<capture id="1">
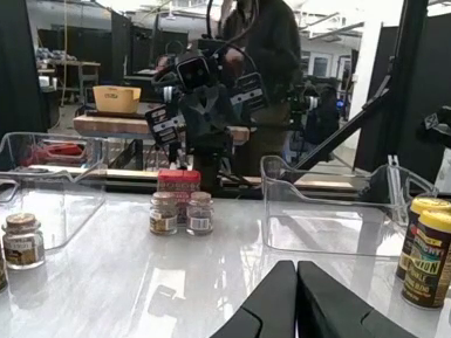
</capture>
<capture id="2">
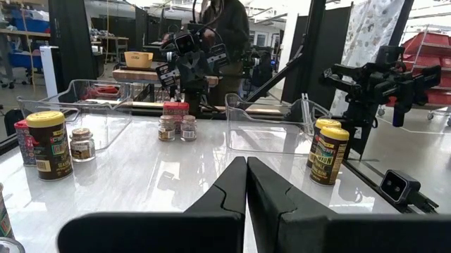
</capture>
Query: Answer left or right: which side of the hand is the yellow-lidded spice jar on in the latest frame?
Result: Right
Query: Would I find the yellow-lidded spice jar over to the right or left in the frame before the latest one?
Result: Right
